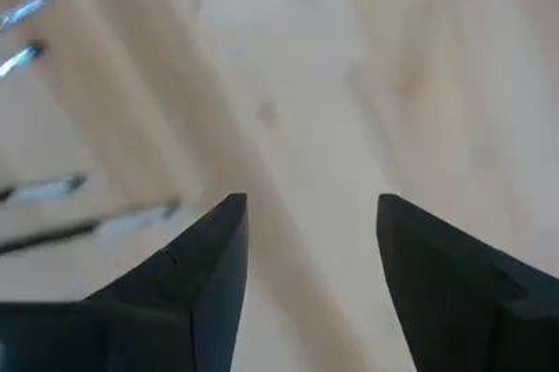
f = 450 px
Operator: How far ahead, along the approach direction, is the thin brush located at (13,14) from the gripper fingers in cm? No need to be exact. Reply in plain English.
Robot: The thin brush located at (13,14) lies ahead of the gripper tips, along the gripper axis, by 14 centimeters.
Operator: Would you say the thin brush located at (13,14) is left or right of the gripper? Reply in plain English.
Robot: The side of the gripper that the thin brush located at (13,14) is on is the left.
